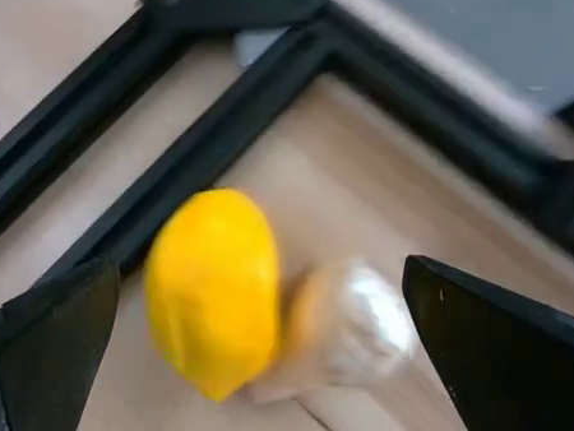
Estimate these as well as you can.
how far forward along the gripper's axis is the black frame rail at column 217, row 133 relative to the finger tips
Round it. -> Looking down the gripper's axis, the fingertips are behind the black frame rail at column 217, row 133 by 7 cm.
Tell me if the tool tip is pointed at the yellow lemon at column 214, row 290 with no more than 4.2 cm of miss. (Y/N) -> Y
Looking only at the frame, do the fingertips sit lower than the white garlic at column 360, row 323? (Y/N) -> N.
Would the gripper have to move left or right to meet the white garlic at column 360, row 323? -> To center on the white garlic at column 360, row 323, the arm must translate right.
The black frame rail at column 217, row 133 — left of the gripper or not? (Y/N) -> Y
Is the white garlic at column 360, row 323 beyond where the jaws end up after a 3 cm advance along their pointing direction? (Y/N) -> N
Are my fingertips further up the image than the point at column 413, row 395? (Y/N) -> Y.
